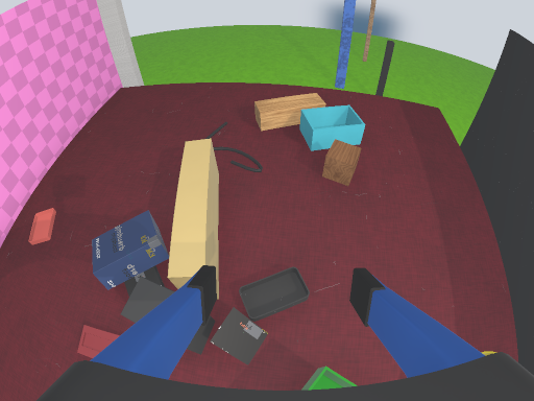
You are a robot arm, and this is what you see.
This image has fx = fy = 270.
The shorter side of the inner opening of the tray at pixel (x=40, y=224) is 50 millimeters.
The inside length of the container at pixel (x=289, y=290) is 74 millimeters.
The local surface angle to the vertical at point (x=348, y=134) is 0°.
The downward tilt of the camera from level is 52°.
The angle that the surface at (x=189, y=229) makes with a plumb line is 90°.
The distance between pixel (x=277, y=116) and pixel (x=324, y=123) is 96 millimeters.
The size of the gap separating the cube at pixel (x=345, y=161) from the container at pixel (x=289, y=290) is 172 millimeters.
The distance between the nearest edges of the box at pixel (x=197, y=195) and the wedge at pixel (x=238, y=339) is 32 millimeters.
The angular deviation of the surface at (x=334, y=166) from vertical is 0°.
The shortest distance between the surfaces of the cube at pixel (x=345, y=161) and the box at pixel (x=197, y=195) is 170 millimeters.
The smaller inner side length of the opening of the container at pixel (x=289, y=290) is 40 millimeters.
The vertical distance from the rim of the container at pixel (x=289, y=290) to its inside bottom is 13 millimeters.
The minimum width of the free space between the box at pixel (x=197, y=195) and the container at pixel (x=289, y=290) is 26 millimeters.
